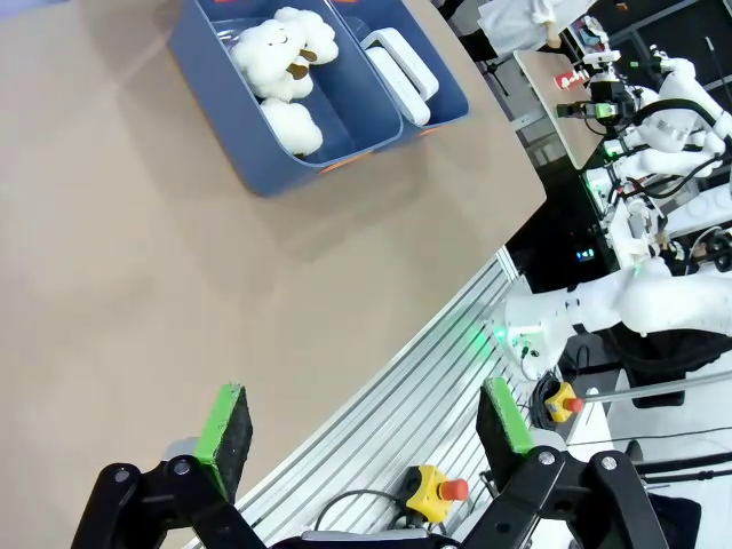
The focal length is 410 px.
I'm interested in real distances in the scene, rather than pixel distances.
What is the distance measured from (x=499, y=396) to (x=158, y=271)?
33.4 cm

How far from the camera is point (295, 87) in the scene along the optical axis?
17.80 inches

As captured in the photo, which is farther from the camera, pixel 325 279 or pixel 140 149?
pixel 325 279

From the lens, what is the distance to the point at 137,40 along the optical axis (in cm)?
38.2

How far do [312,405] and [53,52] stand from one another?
0.492 m

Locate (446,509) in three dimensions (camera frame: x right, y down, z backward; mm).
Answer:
(131, 370, -593)

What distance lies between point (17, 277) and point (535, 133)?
308.7cm

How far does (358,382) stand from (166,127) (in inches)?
14.03

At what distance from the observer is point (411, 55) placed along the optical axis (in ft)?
1.872

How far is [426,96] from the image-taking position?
0.578 meters

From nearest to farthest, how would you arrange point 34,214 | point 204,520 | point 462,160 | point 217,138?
point 204,520 → point 34,214 → point 217,138 → point 462,160

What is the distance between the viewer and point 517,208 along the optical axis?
2.703 ft

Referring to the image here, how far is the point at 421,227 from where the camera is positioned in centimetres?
60.6

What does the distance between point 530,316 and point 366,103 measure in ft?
1.976

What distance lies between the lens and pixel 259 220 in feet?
1.438

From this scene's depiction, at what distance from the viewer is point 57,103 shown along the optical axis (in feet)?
1.021

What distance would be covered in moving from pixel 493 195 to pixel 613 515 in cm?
75.6

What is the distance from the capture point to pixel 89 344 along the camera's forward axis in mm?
299

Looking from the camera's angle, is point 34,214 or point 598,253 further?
point 598,253

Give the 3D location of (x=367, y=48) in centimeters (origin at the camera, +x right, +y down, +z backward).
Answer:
(0.3, -35.0, -56.0)

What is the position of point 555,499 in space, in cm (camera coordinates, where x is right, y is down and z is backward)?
(4.9, 5.6, -8.9)

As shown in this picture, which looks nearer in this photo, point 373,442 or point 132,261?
point 132,261

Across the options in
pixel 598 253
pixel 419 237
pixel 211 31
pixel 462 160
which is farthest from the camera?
pixel 598 253
